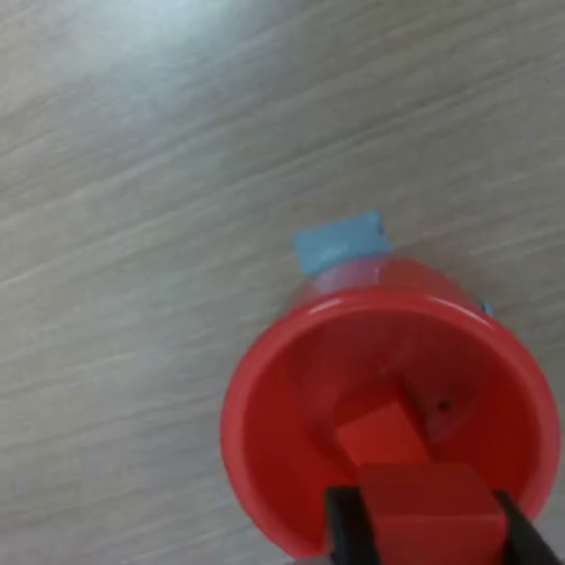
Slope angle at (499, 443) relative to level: 89 degrees
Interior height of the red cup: 2.9 inches
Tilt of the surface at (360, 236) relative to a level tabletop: 1 degree
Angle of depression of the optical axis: 73 degrees
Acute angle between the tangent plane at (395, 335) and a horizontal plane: 5 degrees
